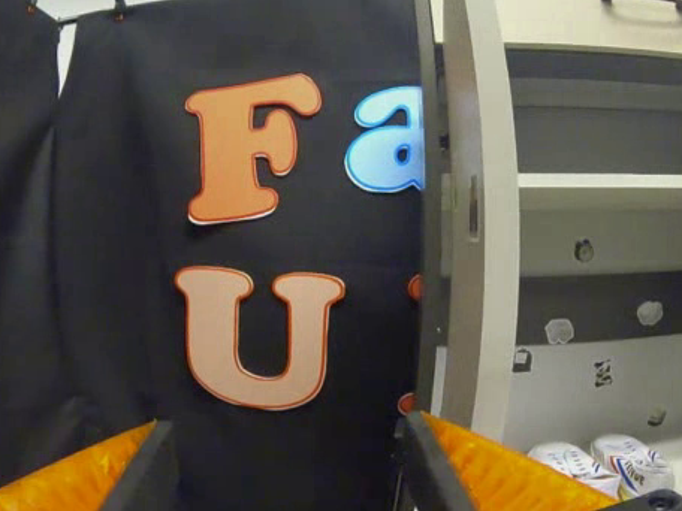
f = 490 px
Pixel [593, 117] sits 65 cm from the camera.
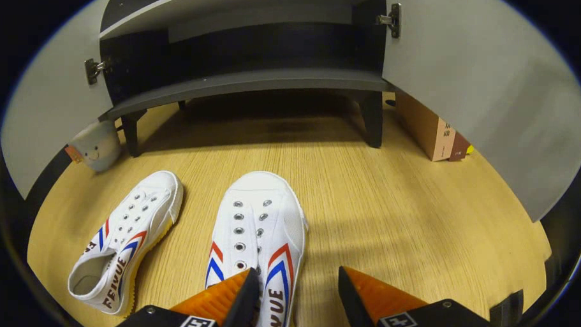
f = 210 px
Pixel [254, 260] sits 14 cm from the camera.
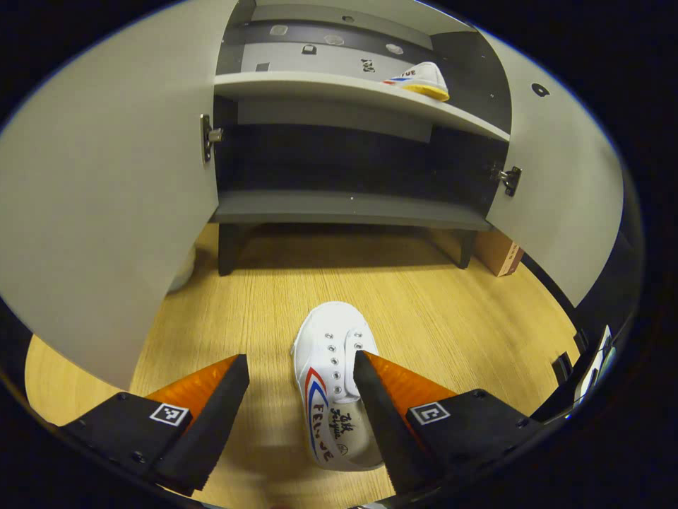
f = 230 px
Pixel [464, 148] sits 41 cm from the camera.
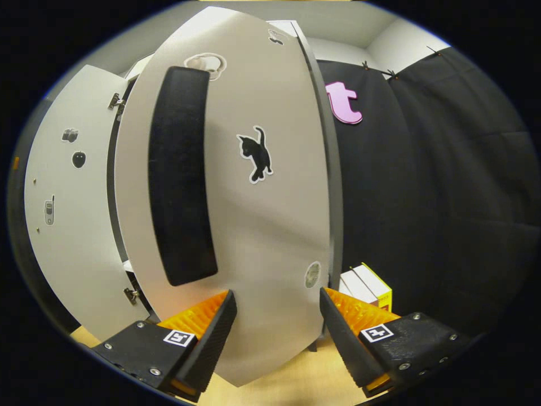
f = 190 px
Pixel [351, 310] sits 9 cm from the camera.
